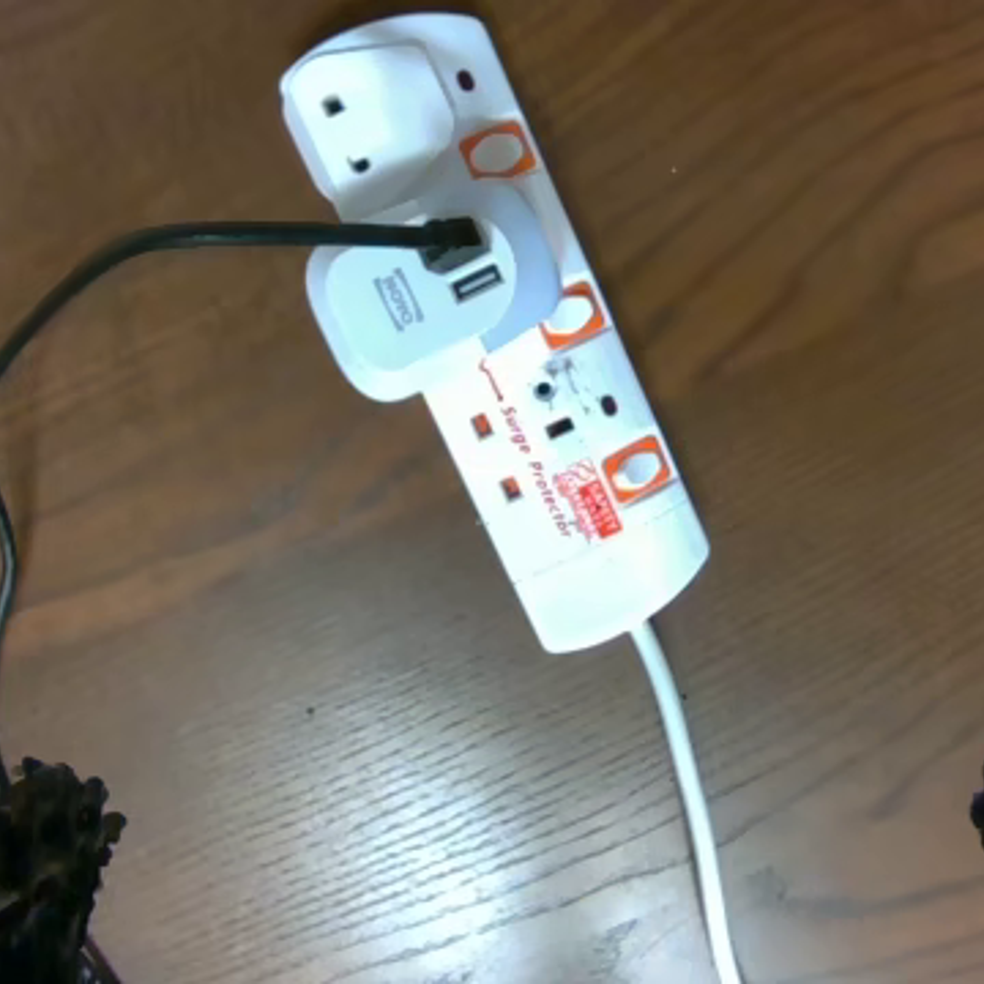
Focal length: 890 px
### How far should the end effector advance along its axis to be level with the white adapter at pixel (487, 332) (m)?
0.174 metres.

### Along the gripper frame's vertical axis, how far is the white adapter at pixel (487, 332) from where the gripper points (m)?
Up: 0.007 metres.

### Side offset from my fingertips to the white adapter at pixel (487, 332) (m)?
Left: 0.006 metres.

